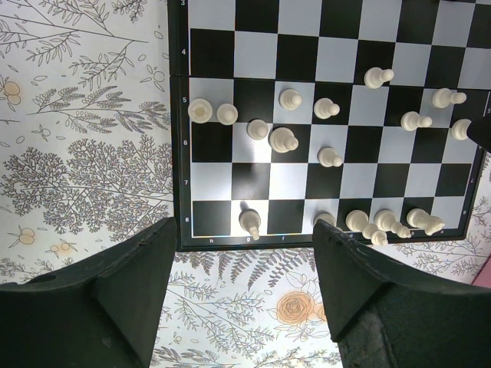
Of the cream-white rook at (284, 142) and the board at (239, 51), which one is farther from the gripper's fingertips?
board
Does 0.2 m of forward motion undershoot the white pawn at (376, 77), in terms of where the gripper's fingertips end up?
No
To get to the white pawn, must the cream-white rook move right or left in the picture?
right
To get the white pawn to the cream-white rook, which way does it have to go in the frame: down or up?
down
